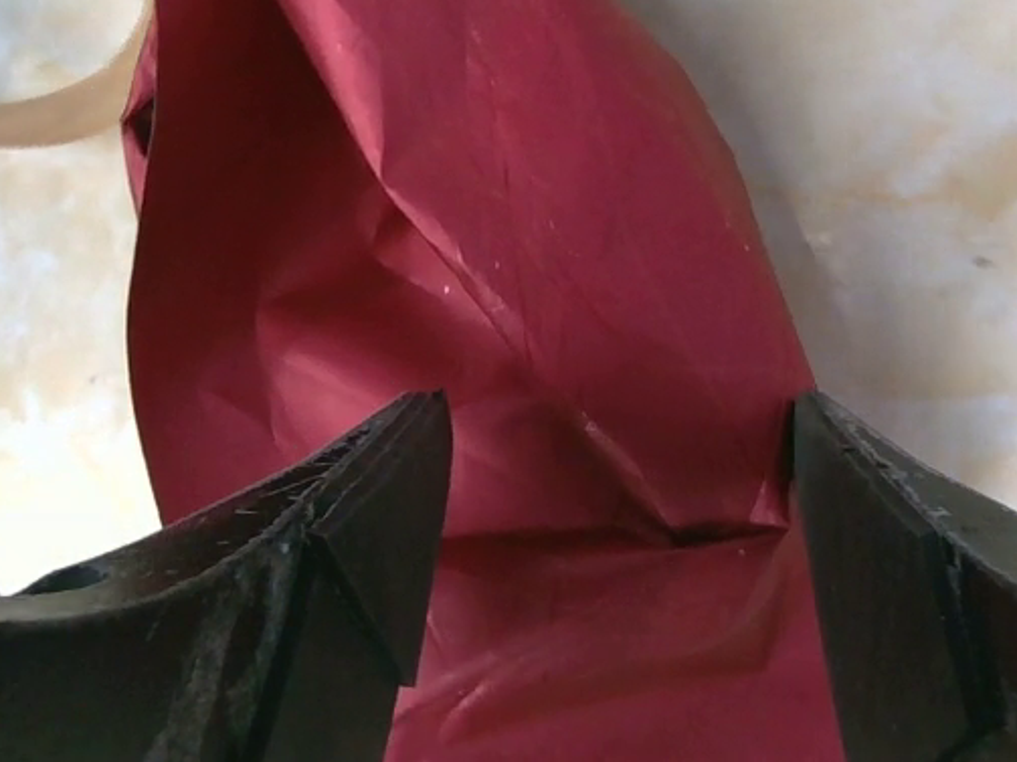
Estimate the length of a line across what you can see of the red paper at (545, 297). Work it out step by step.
True size ≈ 12.4 cm
Endpoints: (130, 330), (773, 279)
Size in pixels = √((773 − 130)² + (330 − 279)²) = 645 px
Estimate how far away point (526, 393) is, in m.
0.162
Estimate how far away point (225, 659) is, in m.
0.067
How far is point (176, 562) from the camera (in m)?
0.078
